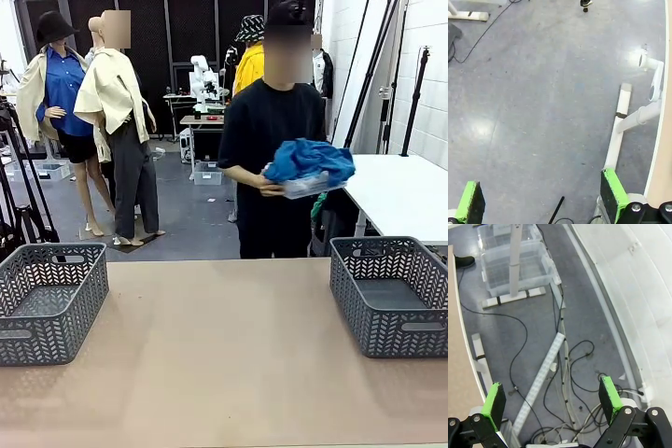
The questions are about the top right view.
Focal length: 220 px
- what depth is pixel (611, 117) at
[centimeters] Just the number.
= 119.2
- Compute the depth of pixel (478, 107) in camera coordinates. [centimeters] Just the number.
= 124.4
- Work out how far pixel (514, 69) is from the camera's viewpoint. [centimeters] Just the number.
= 127.1
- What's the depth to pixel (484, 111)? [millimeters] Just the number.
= 1237
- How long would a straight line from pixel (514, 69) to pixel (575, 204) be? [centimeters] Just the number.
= 85.0
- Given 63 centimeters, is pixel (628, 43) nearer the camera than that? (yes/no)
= No.
